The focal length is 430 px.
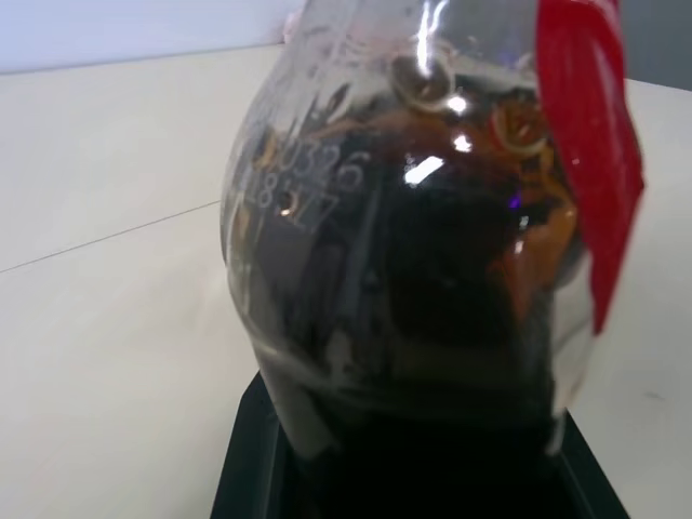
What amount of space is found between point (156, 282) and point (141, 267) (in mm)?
16

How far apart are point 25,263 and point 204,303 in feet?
0.319

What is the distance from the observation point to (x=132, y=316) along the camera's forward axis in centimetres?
18.0

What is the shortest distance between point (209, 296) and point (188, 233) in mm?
56

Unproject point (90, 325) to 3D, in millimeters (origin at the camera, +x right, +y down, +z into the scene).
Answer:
(-105, 26, 174)

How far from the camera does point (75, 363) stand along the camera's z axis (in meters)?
0.159

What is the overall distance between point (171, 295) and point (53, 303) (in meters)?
0.050

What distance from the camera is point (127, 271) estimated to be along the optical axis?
0.204m

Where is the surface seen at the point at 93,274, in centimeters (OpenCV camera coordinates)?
(-11.9, 0.5, 20.1)

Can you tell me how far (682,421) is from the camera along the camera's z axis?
153mm

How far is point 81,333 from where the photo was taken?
17.1 centimetres

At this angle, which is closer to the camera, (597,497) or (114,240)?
(597,497)

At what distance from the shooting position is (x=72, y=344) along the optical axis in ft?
0.545

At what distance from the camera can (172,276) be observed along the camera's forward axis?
0.663 feet

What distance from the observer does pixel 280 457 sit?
5.9 cm
